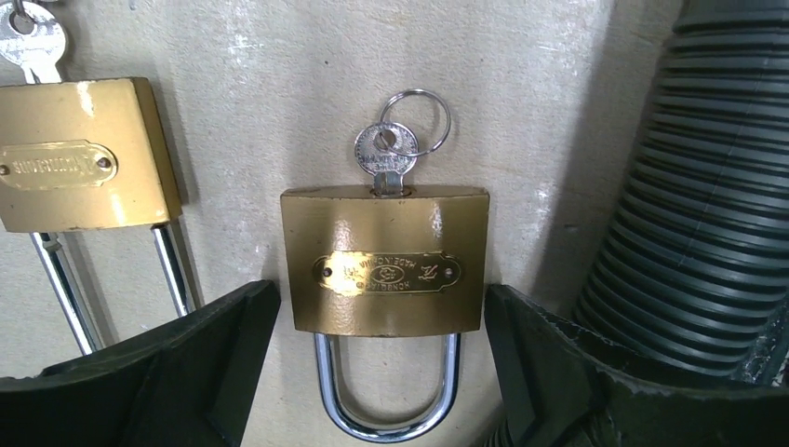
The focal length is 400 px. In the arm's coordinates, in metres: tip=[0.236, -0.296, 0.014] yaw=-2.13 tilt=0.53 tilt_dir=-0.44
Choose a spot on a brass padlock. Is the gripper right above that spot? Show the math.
Brass padlock: pixel (387, 241)
Where the gripper would land: (380, 291)
Offset right in the picture ≈ 0.003 m
Offset up in the picture ≈ 0.025 m
Picture right, in the arm's axes = (cos(yaw), sin(yaw)) = (cos(-2.13), sin(-2.13)) = (-0.531, -0.848)
Picture up, in the arm's axes = (-sin(yaw), cos(yaw)) = (0.848, -0.531)
Move = offset right * picture right + offset up * picture up = 0.003 * (-0.531, -0.848) + 0.025 * (0.848, -0.531) = (0.020, -0.016) m
Target = tip + move = (0.236, -0.296) + (0.020, -0.016) = (0.256, -0.312) m
Distance to move = sqrt(0.020^2 + (-0.016)^2) = 0.026 m
Lined up (within 0.02 m)? 0.026 >= 0.02, so no
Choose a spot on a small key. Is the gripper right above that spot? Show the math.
Small key: pixel (384, 165)
Where the gripper would land: (380, 291)
Offset right in the picture ≈ 0.001 m
Offset up in the picture ≈ 0.047 m
Picture right, in the arm's axes = (cos(yaw), sin(yaw)) = (cos(-2.13), sin(-2.13)) = (-0.531, -0.848)
Picture up, in the arm's axes = (-sin(yaw), cos(yaw)) = (0.848, -0.531)
Move = offset right * picture right + offset up * picture up = 0.001 * (-0.531, -0.848) + 0.047 * (0.848, -0.531) = (0.039, -0.026) m
Target = tip + move = (0.236, -0.296) + (0.039, -0.026) = (0.275, -0.322) m
Distance to move = sqrt(0.039^2 + (-0.026)^2) = 0.047 m
Lined up (within 0.02 m)? 0.047 >= 0.02, so no
